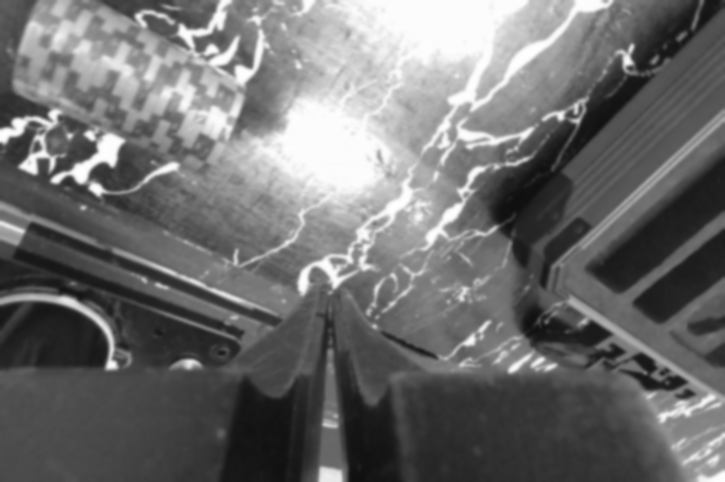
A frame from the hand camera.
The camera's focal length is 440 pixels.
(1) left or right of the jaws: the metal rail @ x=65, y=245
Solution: left
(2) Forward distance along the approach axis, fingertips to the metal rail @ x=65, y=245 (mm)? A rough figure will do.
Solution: 56 millimeters
